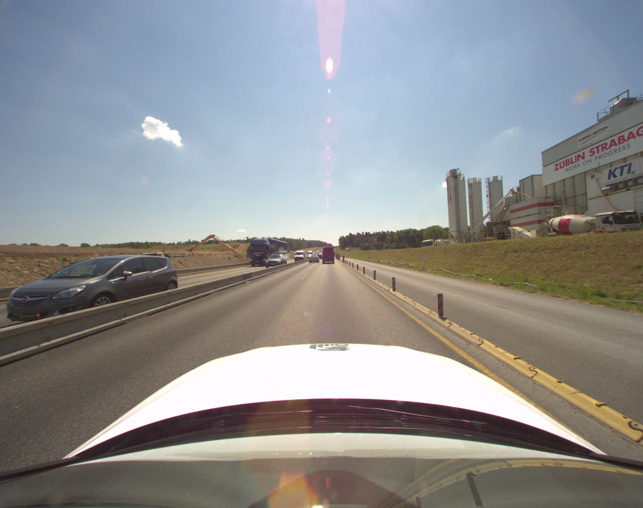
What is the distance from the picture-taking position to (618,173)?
26.0m

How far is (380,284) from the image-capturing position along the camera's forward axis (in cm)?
1140

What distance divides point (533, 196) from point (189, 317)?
55.5m

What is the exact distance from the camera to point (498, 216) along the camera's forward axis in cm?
5730

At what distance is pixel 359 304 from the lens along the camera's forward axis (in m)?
7.24

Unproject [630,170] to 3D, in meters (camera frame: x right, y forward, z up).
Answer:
(31.59, 24.99, 8.44)

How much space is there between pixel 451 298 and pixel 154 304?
898cm

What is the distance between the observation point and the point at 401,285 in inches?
446

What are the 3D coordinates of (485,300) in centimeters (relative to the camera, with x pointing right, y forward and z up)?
(508, 767, -150)

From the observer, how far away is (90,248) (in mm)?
42617

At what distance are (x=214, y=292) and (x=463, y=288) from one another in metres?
10.4

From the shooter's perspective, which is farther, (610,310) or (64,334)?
(610,310)

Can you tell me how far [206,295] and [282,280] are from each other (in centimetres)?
570

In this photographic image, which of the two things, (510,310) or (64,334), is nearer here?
(64,334)

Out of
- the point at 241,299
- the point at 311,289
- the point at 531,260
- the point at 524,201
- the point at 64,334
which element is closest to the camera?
the point at 64,334

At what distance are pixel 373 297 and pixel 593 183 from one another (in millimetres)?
37668

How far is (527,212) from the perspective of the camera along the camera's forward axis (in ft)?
130

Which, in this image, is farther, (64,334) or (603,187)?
(603,187)

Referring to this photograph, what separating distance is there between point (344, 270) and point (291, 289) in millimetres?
11856

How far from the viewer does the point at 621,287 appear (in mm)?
9034

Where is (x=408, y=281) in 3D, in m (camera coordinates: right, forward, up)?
(4.37, 12.74, -1.54)

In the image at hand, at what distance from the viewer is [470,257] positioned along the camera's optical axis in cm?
2127

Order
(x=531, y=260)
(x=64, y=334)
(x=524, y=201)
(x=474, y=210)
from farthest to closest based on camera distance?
(x=474, y=210)
(x=524, y=201)
(x=531, y=260)
(x=64, y=334)
